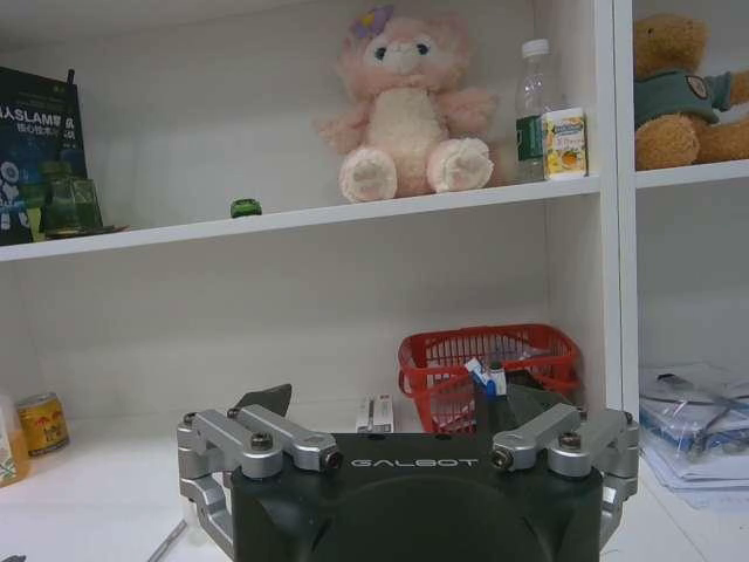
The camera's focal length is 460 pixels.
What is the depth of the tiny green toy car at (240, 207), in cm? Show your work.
True span ≈ 3.9 cm
Endpoints: (230, 209), (260, 205)
Span in pixels = √((260 - 230)² + (209 - 205)²) = 30 px
Distance = focal length · true span / span in pixels = 460 · 3.9 / 30 = 59.8 cm
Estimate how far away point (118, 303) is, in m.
0.85
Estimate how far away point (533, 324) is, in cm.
77.1
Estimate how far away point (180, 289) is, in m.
0.83
